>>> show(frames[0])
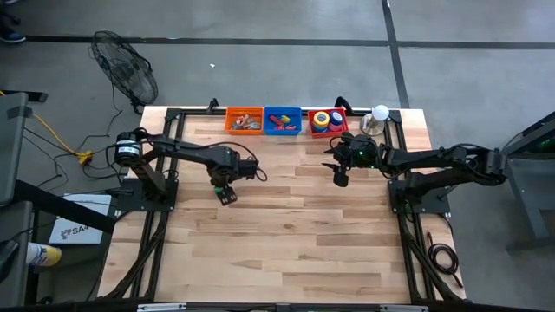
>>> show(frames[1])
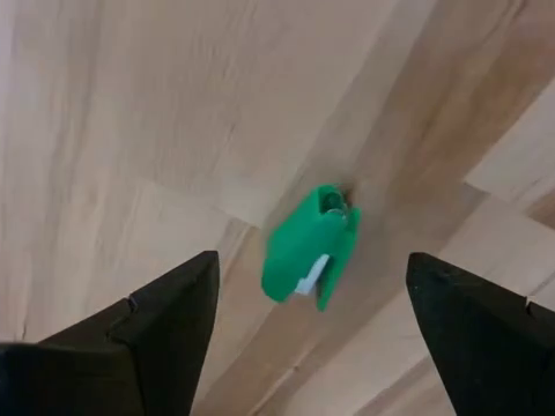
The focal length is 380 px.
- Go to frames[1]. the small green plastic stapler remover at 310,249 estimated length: 4 centimetres.
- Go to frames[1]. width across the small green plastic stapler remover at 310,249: 3 centimetres.
